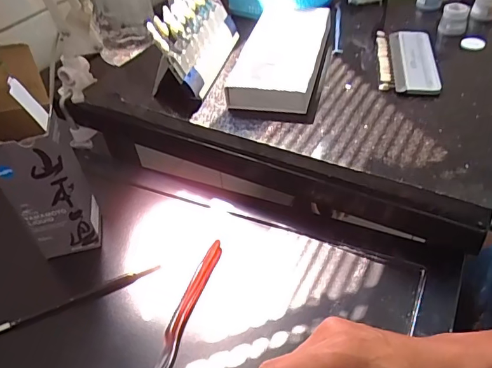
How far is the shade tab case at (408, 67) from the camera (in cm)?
55.1
